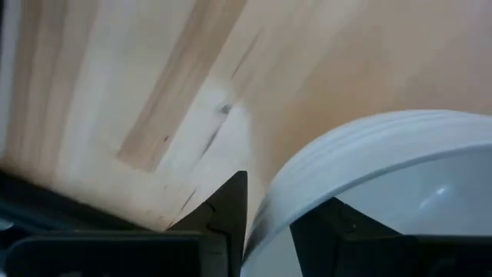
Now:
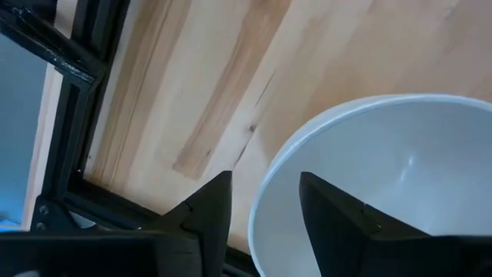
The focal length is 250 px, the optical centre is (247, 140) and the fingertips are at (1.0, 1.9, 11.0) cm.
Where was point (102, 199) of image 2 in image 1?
[20, 194]
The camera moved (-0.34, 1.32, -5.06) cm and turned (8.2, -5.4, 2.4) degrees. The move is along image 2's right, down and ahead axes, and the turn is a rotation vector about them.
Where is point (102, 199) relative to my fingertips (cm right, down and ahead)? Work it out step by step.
Match in image 1: (20, 194)
Lens distortion: small
Corrected for the turn = (20, 194) rotated by (-8.2, 5.4, -2.4) degrees = (54, 236)
Shift in x = 54 - 102 = -48 px
Pixels from centre = 54 - 247 = -193 px
Depth = (focal length · move right - pixels from centre · move ahead) / shift = (250 · (-0.34) - (-193) · (-5.06)) / (-48) = (-85 - 976.58) / (-48) = -1061.58 / (-48) = 22.1 cm
Right of the camera ≈ -13.0 cm
Down from the camera ≈ 5.3 cm
Offset = (right, down, depth) - fingertips = (-13.0, 5.3, 22.1) - (1.0, 1.9, 11.0) = (-14.0, 3.4, 11.1) cm
Between the fingers? no
